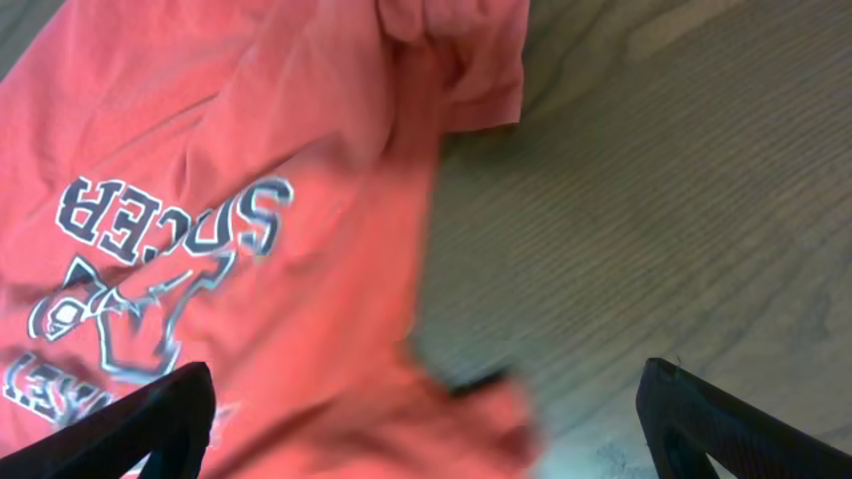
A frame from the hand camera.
**Should the end effector go left or right so it's aligned with the red cloth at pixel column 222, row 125?**
Left, I think.

**Tool tip moves 10 cm along its heading. Still short of the red cloth afterwards? (yes/no)**
yes

